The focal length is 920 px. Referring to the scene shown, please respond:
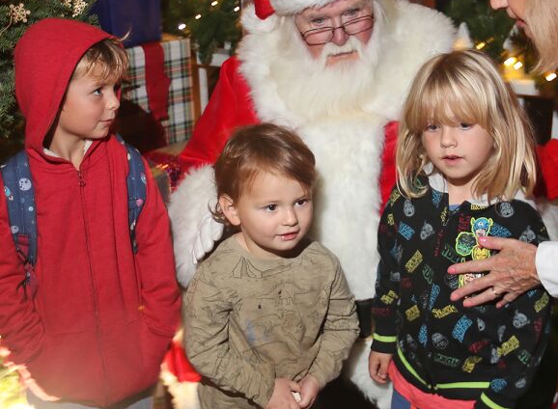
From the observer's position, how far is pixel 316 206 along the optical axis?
8.66 feet

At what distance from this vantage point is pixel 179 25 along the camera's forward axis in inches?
144

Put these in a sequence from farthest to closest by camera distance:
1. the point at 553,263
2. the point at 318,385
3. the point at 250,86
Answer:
1. the point at 250,86
2. the point at 318,385
3. the point at 553,263

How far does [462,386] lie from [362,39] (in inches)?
40.5

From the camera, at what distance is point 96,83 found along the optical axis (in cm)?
226

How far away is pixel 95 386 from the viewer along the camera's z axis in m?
2.40

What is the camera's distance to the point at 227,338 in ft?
7.42

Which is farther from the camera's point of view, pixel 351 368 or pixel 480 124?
pixel 351 368

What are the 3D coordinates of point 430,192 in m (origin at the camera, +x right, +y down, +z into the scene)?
(0.36, -0.03, 2.20)

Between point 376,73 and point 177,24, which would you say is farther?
point 177,24

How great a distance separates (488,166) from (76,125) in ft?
3.22

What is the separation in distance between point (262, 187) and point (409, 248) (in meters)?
0.40

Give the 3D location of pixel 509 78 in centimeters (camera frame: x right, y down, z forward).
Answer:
(76, -42, 301)

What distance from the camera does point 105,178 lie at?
2326 millimetres

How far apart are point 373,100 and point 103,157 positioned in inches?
30.9

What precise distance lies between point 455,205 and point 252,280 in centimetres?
52

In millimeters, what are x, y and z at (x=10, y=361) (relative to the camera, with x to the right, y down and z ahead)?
(-694, 408, 2431)

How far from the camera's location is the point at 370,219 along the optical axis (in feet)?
8.62

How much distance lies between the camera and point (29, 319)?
235 cm

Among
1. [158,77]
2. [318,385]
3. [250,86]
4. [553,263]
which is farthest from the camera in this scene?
[158,77]

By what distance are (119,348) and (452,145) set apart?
3.33ft

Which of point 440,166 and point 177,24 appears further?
point 177,24

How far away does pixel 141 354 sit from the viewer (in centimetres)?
246
